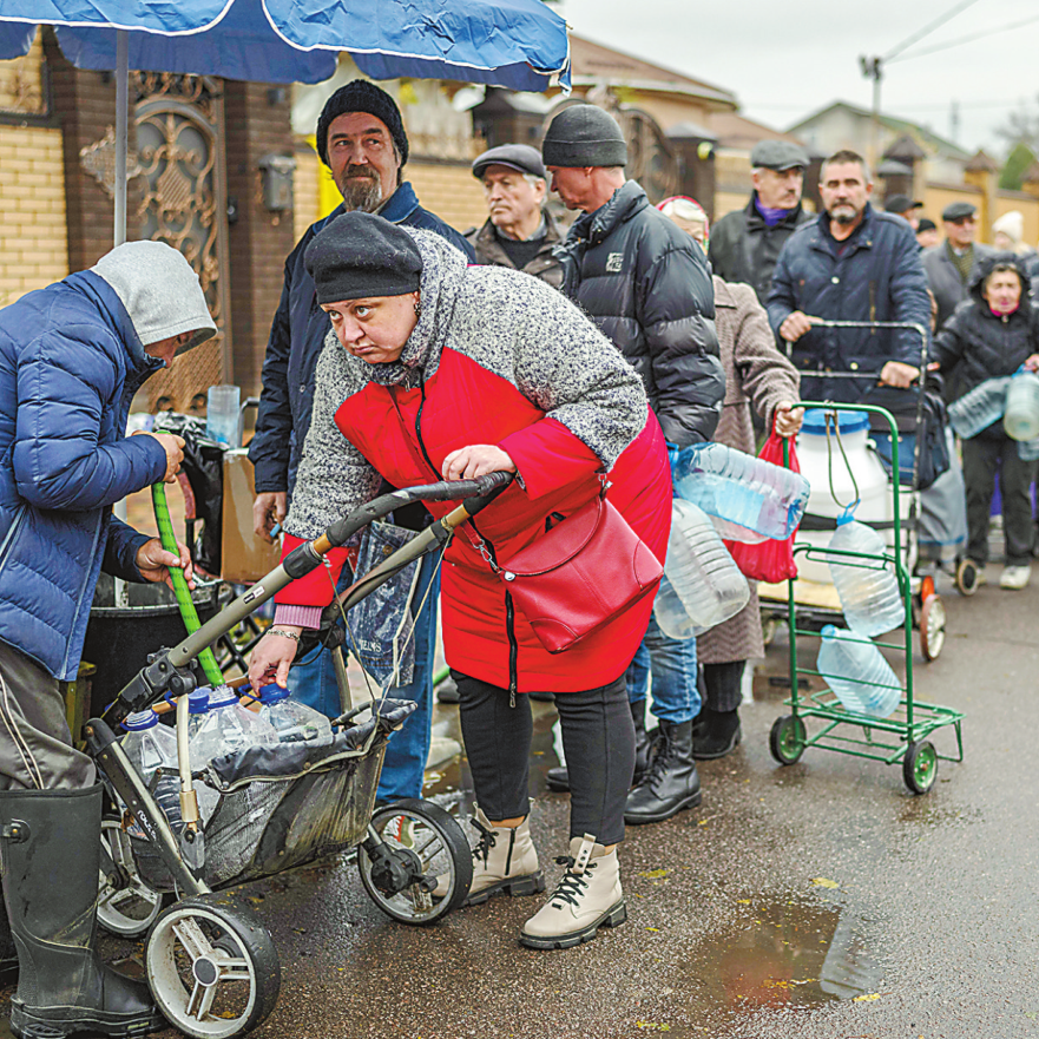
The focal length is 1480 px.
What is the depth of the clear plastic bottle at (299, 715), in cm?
370.7
